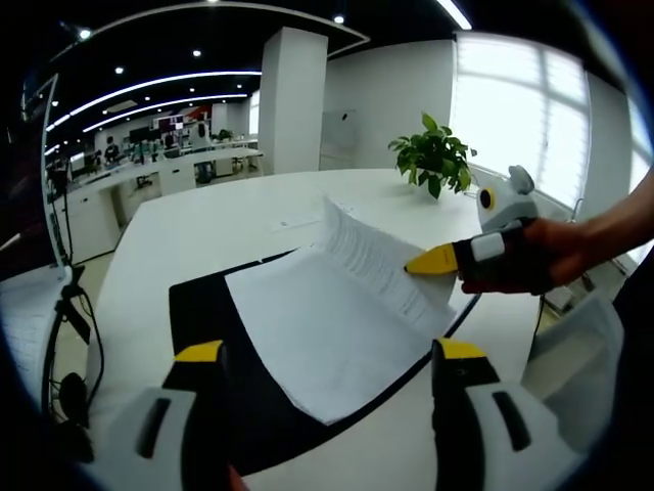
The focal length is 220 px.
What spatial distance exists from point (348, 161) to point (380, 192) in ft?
8.940

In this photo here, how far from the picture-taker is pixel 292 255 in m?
0.416

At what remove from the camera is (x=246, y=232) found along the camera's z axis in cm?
49.7

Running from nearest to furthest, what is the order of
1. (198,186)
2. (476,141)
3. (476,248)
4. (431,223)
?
(476,248), (431,223), (476,141), (198,186)

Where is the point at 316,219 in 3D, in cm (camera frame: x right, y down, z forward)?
(-3.7, -7.1, 58.6)

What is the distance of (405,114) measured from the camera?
2.339 metres

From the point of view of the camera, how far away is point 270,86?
225.4 centimetres

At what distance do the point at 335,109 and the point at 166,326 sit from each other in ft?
12.798

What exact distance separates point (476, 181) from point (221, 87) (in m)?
7.239

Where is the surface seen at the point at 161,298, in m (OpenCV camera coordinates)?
(-0.288, 0.090, 0.279)

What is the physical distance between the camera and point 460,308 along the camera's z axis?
0.966 ft

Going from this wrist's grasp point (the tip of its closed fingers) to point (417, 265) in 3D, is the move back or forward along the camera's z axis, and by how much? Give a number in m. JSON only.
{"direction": "forward", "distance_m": 0.073}

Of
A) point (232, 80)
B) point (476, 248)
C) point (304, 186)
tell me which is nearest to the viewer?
point (476, 248)

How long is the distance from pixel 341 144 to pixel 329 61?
6.125 feet

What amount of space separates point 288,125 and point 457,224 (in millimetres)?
2596

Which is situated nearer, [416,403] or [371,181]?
[416,403]

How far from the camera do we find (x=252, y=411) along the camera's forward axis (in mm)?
164

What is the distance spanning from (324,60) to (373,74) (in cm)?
77.0

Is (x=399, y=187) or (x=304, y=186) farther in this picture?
(x=399, y=187)

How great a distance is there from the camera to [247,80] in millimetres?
4865

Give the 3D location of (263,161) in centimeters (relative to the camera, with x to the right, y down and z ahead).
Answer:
(-97.2, -123.0, 287.1)

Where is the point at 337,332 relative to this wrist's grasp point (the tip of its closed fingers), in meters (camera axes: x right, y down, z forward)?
(0.007, 0.055, 0.150)

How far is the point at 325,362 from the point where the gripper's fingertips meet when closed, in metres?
0.135

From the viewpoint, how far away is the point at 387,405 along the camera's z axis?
0.180 meters

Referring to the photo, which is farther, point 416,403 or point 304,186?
point 304,186

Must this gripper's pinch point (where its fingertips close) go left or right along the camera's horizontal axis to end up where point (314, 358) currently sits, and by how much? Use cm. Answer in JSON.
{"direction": "left", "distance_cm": 2.2}

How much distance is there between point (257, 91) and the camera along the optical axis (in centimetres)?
542.7
